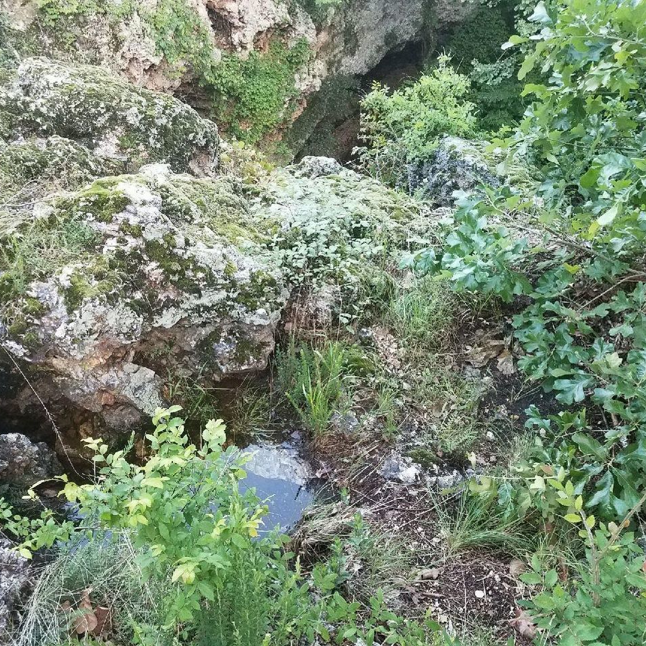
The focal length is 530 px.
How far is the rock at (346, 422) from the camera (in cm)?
314.3
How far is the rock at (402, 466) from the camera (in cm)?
292.0
